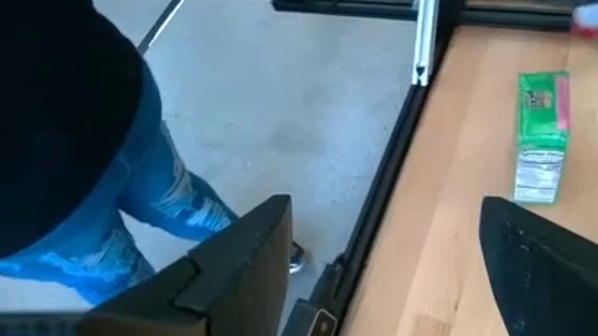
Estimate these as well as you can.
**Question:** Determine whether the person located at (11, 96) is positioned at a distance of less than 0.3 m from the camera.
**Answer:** no

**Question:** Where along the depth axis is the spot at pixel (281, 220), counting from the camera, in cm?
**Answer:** 9.4 cm

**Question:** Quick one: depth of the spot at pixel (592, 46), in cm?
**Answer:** 51.6 cm

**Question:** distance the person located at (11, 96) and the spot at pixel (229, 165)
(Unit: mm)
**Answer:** 1218 mm

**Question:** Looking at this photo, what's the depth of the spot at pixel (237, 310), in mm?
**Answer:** 71 mm

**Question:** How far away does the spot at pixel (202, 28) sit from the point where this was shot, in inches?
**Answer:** 88.4 in

